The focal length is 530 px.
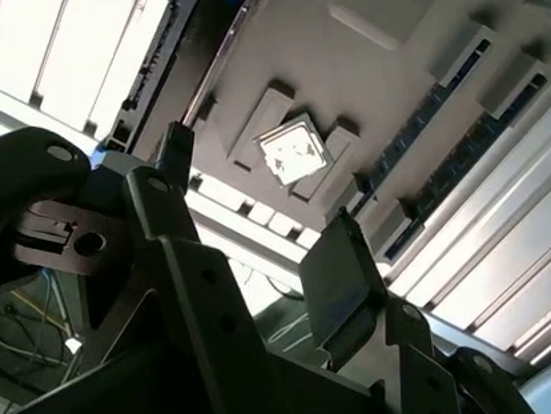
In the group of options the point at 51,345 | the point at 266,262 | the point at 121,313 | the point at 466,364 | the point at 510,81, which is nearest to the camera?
the point at 121,313

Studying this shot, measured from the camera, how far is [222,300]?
8.4 cm

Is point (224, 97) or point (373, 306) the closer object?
point (373, 306)

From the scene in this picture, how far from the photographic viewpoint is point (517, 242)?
15.00 inches

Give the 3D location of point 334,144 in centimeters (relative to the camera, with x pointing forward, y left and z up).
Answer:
(33.4, -3.6, 3.8)

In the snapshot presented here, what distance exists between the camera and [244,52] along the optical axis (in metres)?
0.314

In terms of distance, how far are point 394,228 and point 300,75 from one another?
0.113 meters

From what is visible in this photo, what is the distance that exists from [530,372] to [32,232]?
438 mm

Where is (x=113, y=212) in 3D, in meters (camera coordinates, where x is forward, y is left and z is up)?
(0.106, 0.033, -0.001)

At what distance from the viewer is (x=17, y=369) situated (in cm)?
157.1

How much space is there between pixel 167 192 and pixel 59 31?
257 millimetres

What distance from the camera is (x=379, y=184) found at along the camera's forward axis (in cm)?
32.5

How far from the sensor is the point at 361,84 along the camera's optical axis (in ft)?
1.059

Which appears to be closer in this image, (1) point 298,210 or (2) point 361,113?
(2) point 361,113

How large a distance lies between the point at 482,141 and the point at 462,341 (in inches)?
7.05

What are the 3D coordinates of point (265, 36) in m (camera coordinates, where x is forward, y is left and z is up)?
(0.310, 0.006, 0.098)

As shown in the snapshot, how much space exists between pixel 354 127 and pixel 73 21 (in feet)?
0.604

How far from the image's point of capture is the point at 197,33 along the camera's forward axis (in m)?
0.169

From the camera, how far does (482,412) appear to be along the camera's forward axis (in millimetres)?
114

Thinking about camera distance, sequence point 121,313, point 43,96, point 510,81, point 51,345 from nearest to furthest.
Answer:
point 121,313 → point 510,81 → point 43,96 → point 51,345

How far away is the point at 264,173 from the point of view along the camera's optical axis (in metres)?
0.346

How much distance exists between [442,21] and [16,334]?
1569 mm
